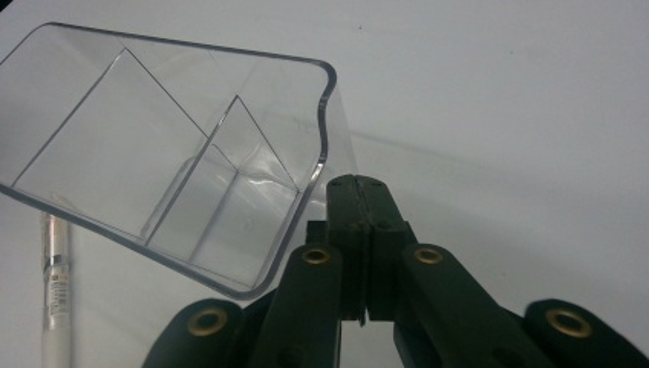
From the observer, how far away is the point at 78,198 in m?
0.23

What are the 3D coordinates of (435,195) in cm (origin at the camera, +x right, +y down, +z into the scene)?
(5.7, 0.6, 17.0)

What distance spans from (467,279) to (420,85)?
16.4cm

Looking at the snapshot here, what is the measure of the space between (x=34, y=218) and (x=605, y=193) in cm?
33.8

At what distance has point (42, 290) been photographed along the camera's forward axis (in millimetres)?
199

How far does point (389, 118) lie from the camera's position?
19.8 centimetres

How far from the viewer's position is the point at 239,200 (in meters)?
0.20

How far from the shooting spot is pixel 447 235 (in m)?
0.16

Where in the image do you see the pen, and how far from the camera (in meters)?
(55, 299), 0.191 meters

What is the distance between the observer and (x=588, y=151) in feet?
0.53

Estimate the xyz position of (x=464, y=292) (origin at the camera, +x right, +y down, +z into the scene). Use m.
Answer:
(0.026, 0.020, 0.061)

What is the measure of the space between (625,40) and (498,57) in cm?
6.5

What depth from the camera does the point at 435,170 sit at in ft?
0.58

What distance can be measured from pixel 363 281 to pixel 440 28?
20.2cm

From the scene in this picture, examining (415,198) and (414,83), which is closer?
(415,198)

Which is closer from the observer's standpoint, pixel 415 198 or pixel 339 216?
pixel 339 216

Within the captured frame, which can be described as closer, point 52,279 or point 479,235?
point 479,235

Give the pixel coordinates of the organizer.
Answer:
(155, 129)

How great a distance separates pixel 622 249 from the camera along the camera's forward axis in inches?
5.55
